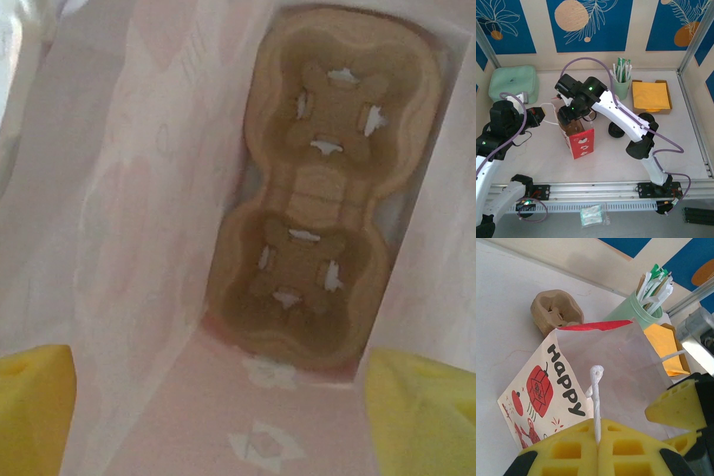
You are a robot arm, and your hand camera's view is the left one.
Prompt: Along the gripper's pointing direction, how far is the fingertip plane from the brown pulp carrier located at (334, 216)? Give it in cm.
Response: 18.1 centimeters

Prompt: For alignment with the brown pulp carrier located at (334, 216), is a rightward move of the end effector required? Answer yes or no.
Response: yes

